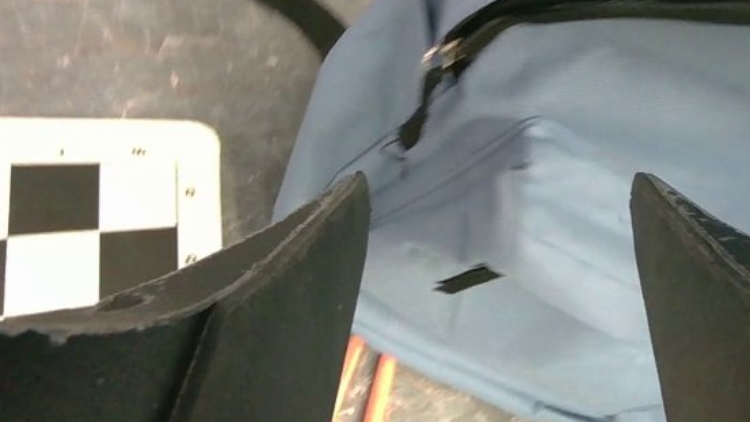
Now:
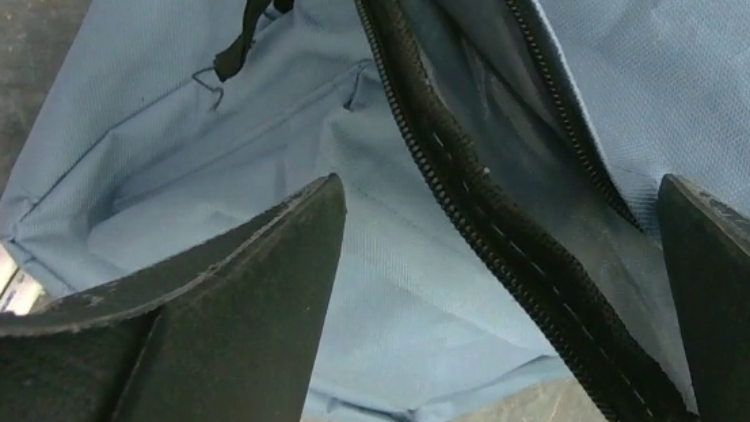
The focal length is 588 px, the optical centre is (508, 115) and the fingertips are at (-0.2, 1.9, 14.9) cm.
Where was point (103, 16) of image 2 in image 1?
[329, 81]
